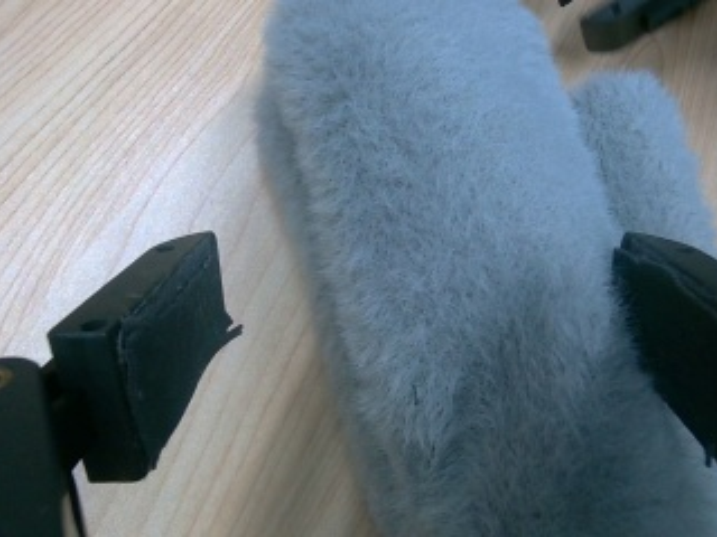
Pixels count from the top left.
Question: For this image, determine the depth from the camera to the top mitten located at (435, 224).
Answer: 10.2 cm

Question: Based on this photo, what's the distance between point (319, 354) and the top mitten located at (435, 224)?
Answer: 6.2 cm

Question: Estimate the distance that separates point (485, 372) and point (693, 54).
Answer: 22.8 cm

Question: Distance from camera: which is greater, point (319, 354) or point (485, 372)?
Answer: point (319, 354)

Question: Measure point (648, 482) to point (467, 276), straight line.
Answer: 5.0 cm

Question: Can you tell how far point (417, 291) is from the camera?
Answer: 9.9 cm

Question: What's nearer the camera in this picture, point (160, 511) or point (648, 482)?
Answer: point (648, 482)

